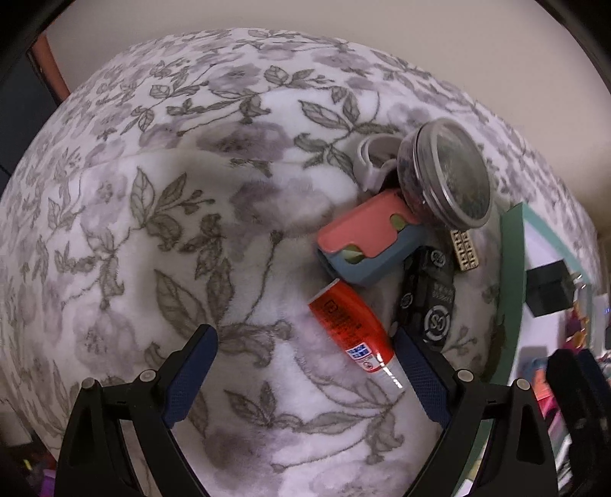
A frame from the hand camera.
[request] How far off is the red tube from whoever took this picture?
1) 18.7 centimetres
2) 11.3 centimetres
3) 6.8 centimetres
4) 31.1 centimetres
[reply] 2
[request] Ignore everything else; how wide is the red tube?
1) 17.4 centimetres
2) 2.5 centimetres
3) 9.1 centimetres
4) 4.8 centimetres
[reply] 2
[request] Of the gold patterned block and the black toy car, which has the smaller depth?
1) the black toy car
2) the gold patterned block
[reply] 1
[request] What distance is there between the pink-and-blue case seen at (369, 241) and the gold patterned block seen at (464, 250)?
1) 4.2 centimetres
2) 7.7 centimetres
[reply] 2
